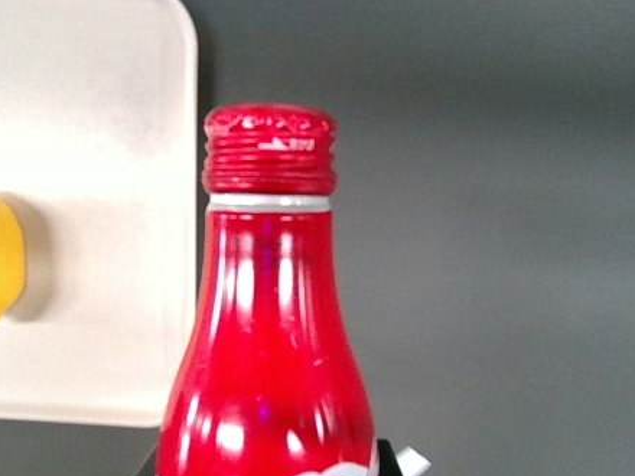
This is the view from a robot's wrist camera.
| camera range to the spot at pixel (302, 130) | 10.7 cm |
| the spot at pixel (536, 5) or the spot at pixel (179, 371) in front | the spot at pixel (179, 371) |
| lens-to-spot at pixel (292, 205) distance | 10.8 cm |
